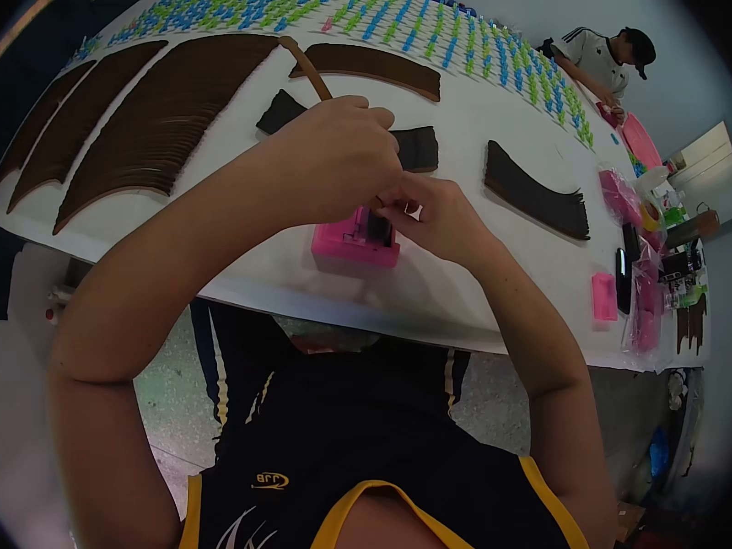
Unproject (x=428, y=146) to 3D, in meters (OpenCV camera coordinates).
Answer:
(0.108, -0.217, 0.433)

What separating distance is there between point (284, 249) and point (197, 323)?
0.258 metres

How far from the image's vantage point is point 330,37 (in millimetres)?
474

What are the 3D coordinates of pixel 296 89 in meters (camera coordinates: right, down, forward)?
(-0.117, -0.328, 0.405)

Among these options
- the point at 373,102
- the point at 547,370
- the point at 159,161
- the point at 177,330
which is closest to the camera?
the point at 547,370

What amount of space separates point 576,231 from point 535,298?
1.122ft

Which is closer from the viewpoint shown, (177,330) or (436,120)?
(436,120)

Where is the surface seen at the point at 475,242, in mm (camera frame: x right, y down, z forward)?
(116, -34, 279)

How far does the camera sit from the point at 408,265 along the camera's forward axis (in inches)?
15.11

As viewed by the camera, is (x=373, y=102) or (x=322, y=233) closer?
(x=322, y=233)

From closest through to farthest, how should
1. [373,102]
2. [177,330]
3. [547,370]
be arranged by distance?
[547,370] < [373,102] < [177,330]

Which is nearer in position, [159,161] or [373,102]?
[159,161]

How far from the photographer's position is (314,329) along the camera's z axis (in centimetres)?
107.2

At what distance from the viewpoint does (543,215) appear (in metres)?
0.460

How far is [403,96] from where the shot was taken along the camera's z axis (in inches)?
18.04

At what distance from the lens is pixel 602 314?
0.429 m

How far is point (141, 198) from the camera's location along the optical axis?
31.8 centimetres

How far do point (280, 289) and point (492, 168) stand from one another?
41.9 cm

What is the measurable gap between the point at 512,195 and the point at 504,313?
257 millimetres

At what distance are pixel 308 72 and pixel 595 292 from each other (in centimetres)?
63.7

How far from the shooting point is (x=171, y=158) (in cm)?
33.2

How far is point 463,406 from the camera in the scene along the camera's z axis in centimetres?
105.4

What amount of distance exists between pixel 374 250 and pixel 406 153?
187 mm
